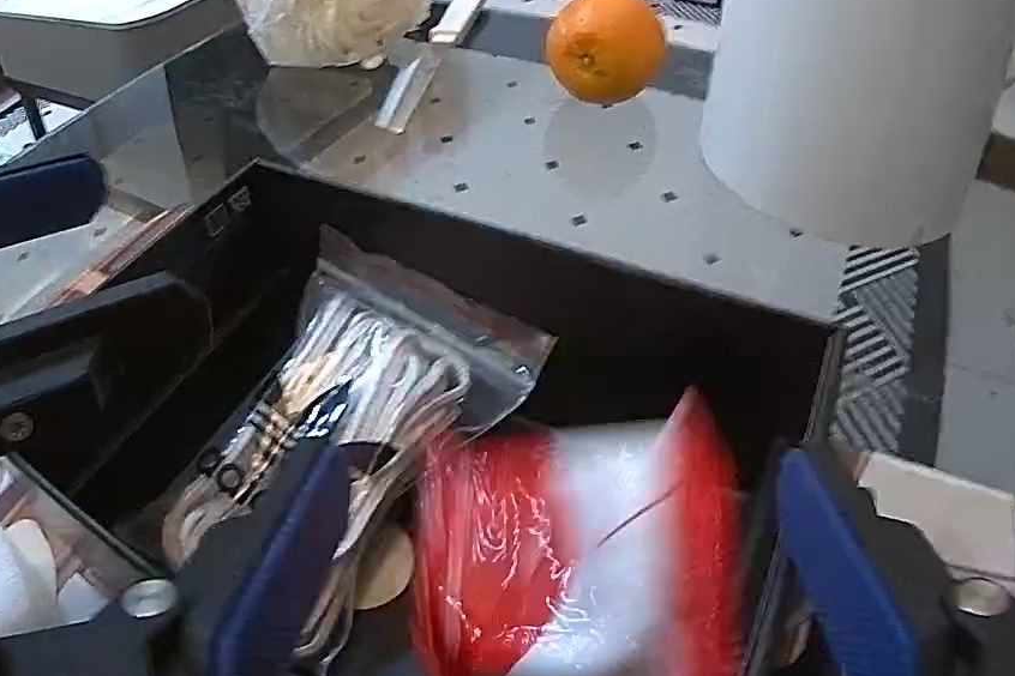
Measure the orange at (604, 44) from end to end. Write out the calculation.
True size ≈ 6.2 cm
Edges: (565, 4), (646, 86)
Apparent size = √((646 − 565)² + (86 − 4)²) = 115 px
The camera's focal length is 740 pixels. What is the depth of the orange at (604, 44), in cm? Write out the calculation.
Depth = focal length × true size ÷ apparent size = 740 × 6.2 ÷ 115 = 39.9 cm
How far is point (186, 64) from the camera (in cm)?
45.7
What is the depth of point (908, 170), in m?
0.30
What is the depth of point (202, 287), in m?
0.20
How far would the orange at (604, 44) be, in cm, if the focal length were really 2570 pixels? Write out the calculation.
Depth = focal length × true size ÷ apparent size = 2570 × 6.2 ÷ 115 = 138.6 cm
